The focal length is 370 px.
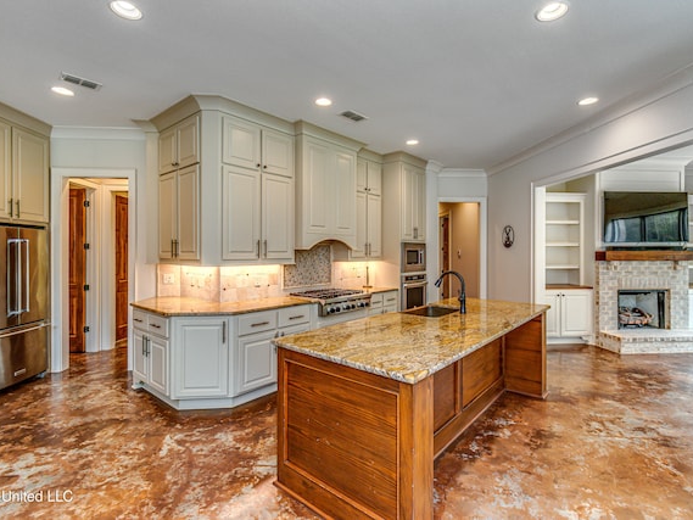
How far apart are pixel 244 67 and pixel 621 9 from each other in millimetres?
2323

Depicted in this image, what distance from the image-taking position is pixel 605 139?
3525 millimetres

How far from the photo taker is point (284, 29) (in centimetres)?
221

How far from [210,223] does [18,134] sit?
7.00 ft

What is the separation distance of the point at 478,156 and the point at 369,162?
1.51 m

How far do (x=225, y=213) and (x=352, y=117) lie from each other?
1526 millimetres

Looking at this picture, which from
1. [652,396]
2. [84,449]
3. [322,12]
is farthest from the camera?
[652,396]

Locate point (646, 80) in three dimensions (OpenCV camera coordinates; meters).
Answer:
(2.30, -1.37, 2.79)

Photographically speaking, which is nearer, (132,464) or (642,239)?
(132,464)

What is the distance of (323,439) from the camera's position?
1.88 m

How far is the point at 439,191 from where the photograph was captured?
19.0ft

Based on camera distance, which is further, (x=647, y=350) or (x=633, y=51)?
(x=647, y=350)

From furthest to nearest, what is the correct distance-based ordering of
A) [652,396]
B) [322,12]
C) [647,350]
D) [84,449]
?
[647,350]
[652,396]
[84,449]
[322,12]

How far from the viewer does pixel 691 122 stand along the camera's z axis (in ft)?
8.73

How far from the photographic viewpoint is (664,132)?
2886mm

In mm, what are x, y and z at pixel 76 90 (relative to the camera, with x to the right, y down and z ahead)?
(-2163, -1357, 3039)

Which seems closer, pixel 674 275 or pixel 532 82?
pixel 532 82

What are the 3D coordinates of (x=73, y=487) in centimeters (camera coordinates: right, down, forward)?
(-151, 126, 210)

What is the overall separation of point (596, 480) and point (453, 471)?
79cm

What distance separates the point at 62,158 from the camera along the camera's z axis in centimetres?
400

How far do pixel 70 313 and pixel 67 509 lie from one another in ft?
12.4

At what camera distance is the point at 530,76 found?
2764 mm

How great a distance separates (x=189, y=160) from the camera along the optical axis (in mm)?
3363
